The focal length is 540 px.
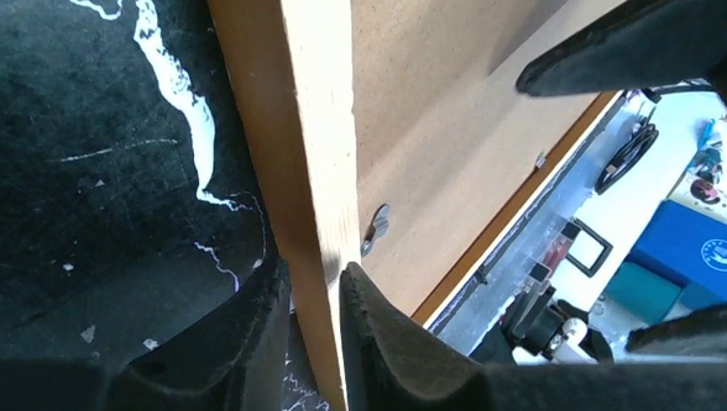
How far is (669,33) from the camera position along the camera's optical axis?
0.176m

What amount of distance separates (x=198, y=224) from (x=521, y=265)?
707 mm

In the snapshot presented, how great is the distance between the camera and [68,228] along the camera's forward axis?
9.2cm

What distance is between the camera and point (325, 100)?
100mm

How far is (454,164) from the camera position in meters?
0.224

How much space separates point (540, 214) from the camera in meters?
0.602

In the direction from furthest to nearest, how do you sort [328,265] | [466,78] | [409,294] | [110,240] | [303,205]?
[409,294] > [466,78] > [328,265] > [303,205] > [110,240]

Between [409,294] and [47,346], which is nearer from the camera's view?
[47,346]

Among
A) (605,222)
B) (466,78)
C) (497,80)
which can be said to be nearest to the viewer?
(466,78)

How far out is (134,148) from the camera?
9.4 centimetres

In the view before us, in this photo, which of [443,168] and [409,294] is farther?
[409,294]

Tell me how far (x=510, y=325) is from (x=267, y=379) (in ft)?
3.679

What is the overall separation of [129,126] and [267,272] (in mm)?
51

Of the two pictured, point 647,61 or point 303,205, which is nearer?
point 303,205

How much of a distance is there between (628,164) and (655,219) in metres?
1.756

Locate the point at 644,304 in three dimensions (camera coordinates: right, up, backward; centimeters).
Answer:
(122.0, -43.0, -241.8)

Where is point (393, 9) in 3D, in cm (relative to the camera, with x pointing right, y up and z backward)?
(0.7, 4.6, -12.5)

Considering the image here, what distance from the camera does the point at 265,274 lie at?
126 mm

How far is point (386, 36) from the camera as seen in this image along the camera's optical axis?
128mm

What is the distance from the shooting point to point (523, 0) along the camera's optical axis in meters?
0.186

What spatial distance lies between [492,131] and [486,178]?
4.2 centimetres

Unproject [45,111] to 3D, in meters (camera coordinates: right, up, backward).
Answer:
(-0.048, 0.014, -0.076)

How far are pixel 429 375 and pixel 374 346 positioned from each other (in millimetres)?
15
